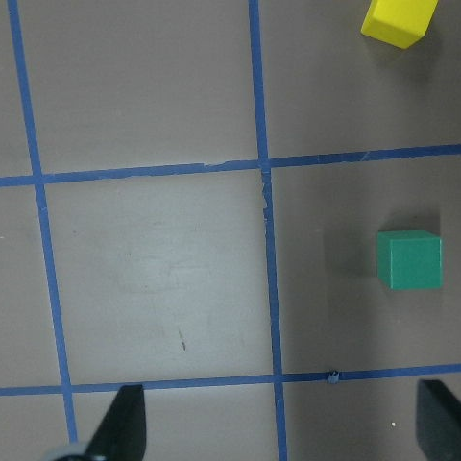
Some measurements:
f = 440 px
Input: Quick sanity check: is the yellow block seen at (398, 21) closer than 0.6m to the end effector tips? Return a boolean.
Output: true
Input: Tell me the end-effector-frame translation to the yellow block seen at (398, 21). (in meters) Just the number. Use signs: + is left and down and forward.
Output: [-0.124, -0.217, 0.252]
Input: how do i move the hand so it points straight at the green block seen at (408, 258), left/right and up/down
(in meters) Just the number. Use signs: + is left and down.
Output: [-0.146, -0.004]
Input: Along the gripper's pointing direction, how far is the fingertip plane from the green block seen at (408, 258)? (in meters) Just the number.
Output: 0.267
